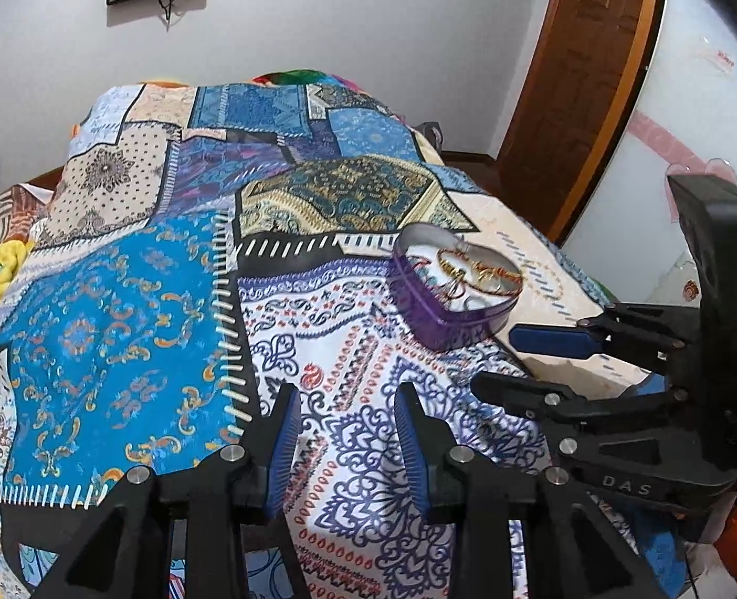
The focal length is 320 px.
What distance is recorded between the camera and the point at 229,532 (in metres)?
0.048

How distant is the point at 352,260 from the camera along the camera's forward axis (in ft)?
0.796

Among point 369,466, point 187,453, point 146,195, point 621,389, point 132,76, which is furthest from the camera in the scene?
point 132,76

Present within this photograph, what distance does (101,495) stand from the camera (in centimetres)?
9.3

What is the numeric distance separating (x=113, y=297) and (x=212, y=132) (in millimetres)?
433

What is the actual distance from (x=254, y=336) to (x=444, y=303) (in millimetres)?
118

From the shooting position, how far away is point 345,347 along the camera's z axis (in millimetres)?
195

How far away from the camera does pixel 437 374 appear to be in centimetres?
19.0

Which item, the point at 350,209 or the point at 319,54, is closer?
the point at 350,209

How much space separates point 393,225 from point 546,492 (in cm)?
26.3

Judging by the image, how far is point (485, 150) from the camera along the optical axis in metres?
2.102

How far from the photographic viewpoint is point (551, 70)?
1.375 m

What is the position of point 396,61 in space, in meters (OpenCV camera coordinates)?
(0.160, -1.219, 1.325)

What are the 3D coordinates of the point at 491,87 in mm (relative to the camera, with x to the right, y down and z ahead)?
(812, -1372, 1658)

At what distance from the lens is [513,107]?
5.785 feet

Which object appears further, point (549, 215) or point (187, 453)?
point (549, 215)

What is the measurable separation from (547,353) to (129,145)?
2.090 feet

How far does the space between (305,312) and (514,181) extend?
2.194m

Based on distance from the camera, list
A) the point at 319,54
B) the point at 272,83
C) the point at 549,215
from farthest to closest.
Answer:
the point at 549,215 → the point at 319,54 → the point at 272,83

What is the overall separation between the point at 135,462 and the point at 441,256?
0.783 ft

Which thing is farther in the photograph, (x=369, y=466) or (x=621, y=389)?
(x=621, y=389)

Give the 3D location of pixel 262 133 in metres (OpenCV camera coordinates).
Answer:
(-0.198, -0.322, 0.538)

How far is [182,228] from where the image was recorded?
0.829 ft
